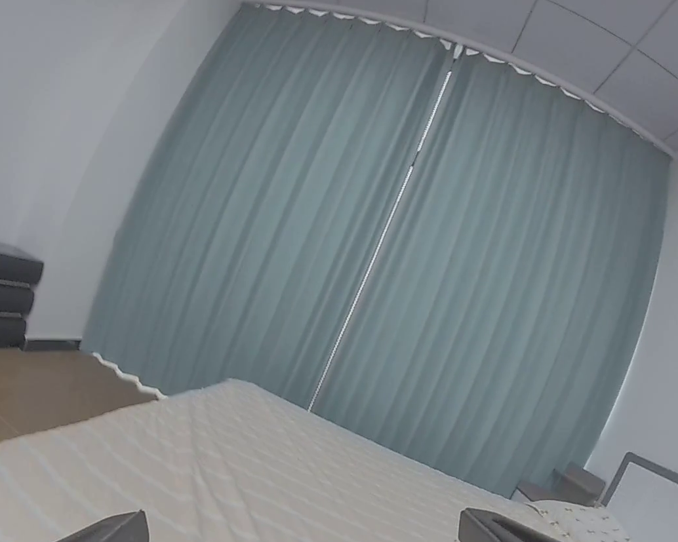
Does the surface at (305,341) appear closer to the camera than the surface at (61,412) in this picture?
Answer:
No.
I want to know how far the surface at (301,229) is from the camera. Answer in feet. Number only.
Answer:
6.4
Along the viewing direction, how far away is the surface at (180,319)? Answer in feet. Number only.
Answer:
6.2
Depth to the surface at (451,99), please. Answer in feet. Number only.
Answer:
6.7
Judging from the image, how far is the surface at (451,99) from the surface at (305,341)? Answer in feet. Number only.
Answer:
5.6
